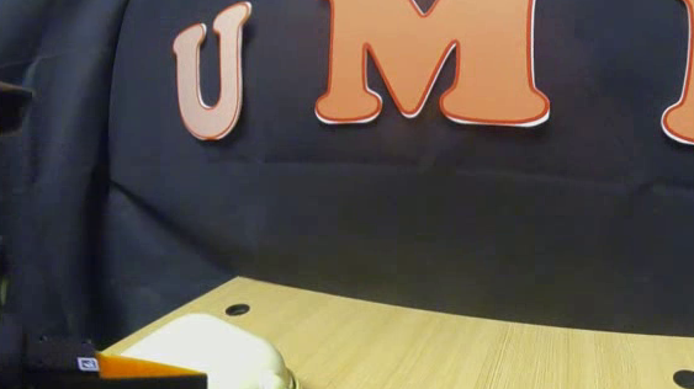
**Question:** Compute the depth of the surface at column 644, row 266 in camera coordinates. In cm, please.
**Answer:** about 42.6 centimetres

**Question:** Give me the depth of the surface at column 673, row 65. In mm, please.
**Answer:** about 334 millimetres

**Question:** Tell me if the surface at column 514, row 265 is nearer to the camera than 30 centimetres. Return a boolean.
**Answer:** false

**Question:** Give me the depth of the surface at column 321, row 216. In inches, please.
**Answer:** about 27.2 inches

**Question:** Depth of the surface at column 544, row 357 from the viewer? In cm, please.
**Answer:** about 47.1 centimetres

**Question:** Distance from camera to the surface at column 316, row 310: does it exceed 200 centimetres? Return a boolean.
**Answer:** false

